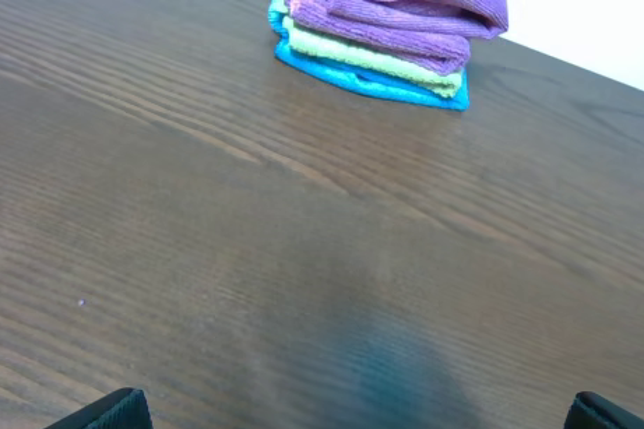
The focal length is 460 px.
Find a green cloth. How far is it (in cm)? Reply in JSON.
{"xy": [310, 42], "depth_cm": 35.7}
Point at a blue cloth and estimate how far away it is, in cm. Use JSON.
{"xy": [363, 81], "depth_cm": 37.9}
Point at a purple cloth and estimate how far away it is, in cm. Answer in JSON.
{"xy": [422, 30], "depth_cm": 35.2}
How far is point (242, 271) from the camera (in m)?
0.25
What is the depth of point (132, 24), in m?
0.37
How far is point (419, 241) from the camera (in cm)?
29.6
